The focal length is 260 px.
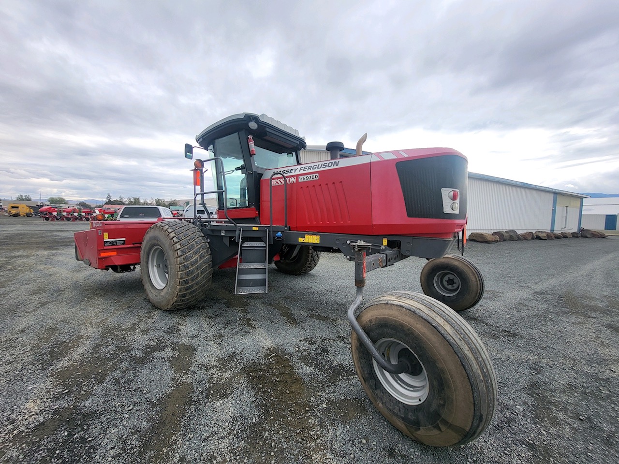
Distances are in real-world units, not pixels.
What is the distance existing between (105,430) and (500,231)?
67.9ft

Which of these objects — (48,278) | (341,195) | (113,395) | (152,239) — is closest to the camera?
(113,395)

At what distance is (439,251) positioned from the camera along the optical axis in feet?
8.66

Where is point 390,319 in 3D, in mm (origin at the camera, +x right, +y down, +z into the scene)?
(522, 560, 1658)

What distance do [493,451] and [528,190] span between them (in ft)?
79.8

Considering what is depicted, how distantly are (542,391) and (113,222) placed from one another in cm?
581

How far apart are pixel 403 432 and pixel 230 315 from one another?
258 cm

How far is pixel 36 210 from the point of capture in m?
44.3

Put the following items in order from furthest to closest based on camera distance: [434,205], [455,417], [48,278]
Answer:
[48,278]
[434,205]
[455,417]

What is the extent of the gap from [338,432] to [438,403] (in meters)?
0.69

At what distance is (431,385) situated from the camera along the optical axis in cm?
149

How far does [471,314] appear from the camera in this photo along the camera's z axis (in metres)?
3.78

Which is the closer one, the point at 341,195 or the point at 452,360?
the point at 452,360

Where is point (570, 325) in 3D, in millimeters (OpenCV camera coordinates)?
(3538, 1269, 3508)

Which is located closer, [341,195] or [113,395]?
[113,395]

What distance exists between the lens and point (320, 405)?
194 centimetres

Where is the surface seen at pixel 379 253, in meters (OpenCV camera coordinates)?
(0.72, 0.22, 2.65)

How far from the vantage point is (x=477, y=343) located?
149cm

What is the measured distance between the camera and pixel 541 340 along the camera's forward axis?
3031 millimetres

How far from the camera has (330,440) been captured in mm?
1646

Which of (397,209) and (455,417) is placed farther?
(397,209)

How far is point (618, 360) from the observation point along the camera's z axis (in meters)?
2.66

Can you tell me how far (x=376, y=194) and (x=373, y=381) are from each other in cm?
179
